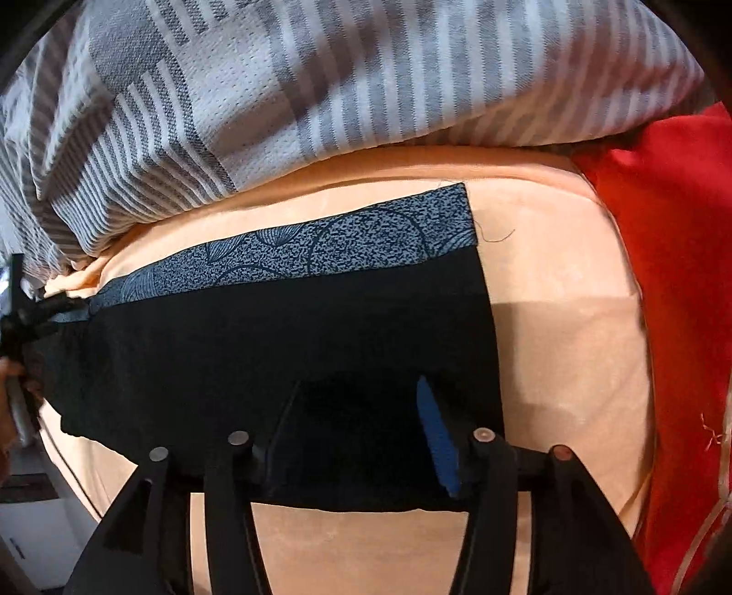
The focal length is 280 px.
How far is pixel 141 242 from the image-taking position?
21.2 centimetres

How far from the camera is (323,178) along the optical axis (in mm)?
160

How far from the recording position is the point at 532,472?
0.206 feet

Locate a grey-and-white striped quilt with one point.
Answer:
(320,77)

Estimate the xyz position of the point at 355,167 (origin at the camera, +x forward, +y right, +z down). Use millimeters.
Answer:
(155, -2, -88)

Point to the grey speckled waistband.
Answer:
(348, 242)

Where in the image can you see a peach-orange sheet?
(563,292)

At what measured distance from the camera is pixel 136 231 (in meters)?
0.219

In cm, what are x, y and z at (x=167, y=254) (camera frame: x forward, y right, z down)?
(19.3, -16.0, -4.9)

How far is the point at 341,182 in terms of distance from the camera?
0.158 meters

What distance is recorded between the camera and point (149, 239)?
207 mm

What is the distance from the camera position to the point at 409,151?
0.487 ft

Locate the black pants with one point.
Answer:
(275,348)

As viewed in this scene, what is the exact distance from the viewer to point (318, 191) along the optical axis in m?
0.163

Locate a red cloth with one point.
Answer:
[677, 256]
